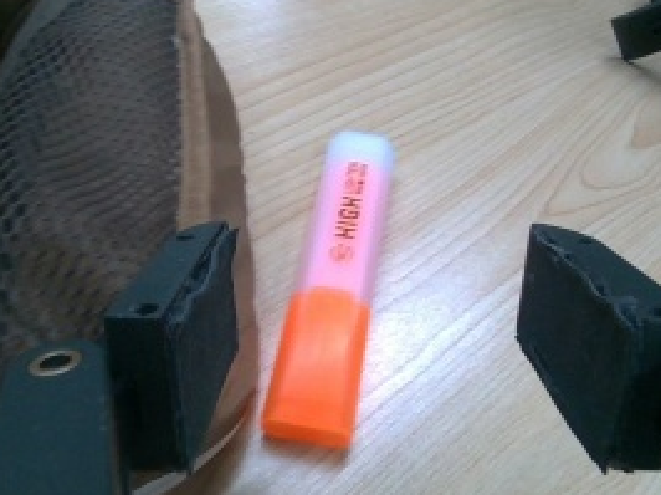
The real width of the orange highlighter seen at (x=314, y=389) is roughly 2.2 cm.
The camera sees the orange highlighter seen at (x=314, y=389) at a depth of 14.1 cm.
